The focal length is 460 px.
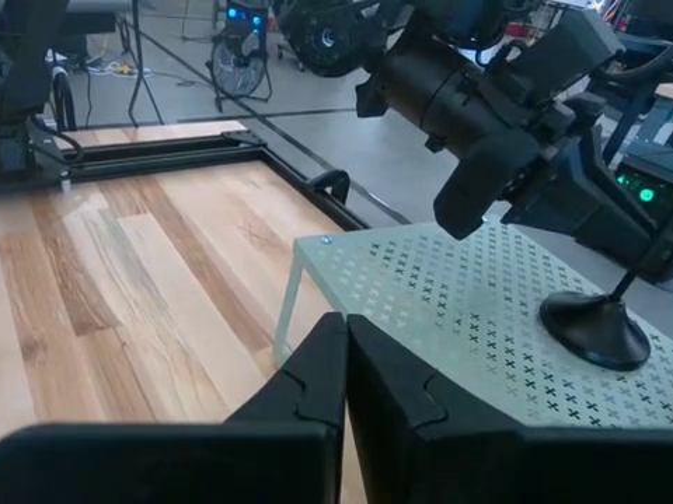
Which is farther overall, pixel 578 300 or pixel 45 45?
pixel 45 45

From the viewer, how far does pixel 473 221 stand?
0.24 meters

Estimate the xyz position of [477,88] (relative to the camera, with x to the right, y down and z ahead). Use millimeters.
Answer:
(85, -100, 287)

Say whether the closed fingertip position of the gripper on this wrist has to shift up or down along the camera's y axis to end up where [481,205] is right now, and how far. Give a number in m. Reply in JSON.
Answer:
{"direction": "up", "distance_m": 0.043}

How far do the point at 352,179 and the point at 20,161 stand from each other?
2.50 metres

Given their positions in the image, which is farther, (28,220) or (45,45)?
(28,220)

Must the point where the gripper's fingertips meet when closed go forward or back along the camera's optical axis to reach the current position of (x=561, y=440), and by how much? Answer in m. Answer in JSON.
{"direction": "back", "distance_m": 0.073}

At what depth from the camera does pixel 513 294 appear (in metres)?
0.34

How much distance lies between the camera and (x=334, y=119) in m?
3.89

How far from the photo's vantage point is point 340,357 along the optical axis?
0.08 metres

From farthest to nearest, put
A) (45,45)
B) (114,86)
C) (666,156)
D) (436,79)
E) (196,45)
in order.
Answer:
(196,45)
(114,86)
(666,156)
(45,45)
(436,79)

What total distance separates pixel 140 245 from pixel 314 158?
2.68 meters

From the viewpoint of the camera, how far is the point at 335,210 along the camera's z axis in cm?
66.1

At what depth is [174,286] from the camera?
0.48 metres

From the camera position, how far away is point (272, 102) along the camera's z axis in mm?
3831

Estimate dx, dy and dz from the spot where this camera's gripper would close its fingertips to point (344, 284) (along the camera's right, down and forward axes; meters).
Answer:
(0.002, 0.003, 0.201)

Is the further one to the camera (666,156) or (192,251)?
(666,156)

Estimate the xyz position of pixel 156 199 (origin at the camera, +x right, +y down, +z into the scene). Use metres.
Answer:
(-0.247, -0.072, 0.611)

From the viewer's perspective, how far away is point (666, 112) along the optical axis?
115.88 inches

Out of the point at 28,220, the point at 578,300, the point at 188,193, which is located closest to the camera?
the point at 578,300

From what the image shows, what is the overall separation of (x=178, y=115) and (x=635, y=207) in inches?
130.49

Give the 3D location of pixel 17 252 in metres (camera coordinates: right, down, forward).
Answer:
(-0.343, 0.001, 0.466)

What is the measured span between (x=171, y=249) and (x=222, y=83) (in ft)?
11.87

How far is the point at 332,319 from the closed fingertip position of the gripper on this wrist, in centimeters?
1.2

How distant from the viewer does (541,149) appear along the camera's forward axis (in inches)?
10.43

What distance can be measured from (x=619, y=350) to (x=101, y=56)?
14.362ft

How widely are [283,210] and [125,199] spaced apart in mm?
216
